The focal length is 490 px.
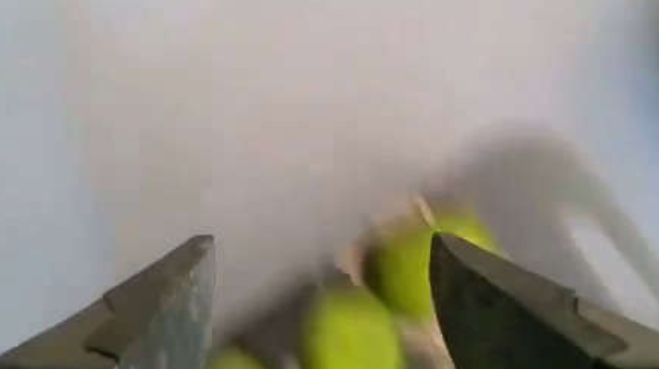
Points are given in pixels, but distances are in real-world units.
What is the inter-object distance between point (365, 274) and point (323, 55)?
0.371ft

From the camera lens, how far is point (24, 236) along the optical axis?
0.771 feet

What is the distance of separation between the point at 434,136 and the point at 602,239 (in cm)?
9.7

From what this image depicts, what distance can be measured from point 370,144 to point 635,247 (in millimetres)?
140

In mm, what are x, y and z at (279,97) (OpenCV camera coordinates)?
(-26, -45, 251)

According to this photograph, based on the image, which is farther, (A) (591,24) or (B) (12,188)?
(A) (591,24)

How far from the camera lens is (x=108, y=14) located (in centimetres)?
24.8

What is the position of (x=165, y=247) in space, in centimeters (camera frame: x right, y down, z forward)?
(-8.1, 3.1, 24.0)

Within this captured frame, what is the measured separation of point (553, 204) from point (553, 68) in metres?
0.071

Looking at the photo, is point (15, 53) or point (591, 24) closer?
point (15, 53)

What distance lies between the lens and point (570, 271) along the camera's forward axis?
0.833 ft

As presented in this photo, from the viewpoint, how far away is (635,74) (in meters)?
0.267

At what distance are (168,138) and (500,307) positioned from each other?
0.651ft

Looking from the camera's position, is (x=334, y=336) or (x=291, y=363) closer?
(x=334, y=336)

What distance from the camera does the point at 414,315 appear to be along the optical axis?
0.217 meters

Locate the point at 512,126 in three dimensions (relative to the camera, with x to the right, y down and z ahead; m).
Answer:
(0.093, -0.030, 0.259)

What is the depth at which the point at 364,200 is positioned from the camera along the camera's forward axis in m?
0.250

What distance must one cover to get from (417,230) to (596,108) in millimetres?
118

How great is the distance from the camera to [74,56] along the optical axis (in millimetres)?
245

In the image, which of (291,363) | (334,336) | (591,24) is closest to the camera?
(334,336)

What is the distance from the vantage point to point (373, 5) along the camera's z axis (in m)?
0.260

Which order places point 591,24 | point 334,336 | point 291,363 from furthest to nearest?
point 591,24 → point 291,363 → point 334,336

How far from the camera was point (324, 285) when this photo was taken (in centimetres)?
24.4
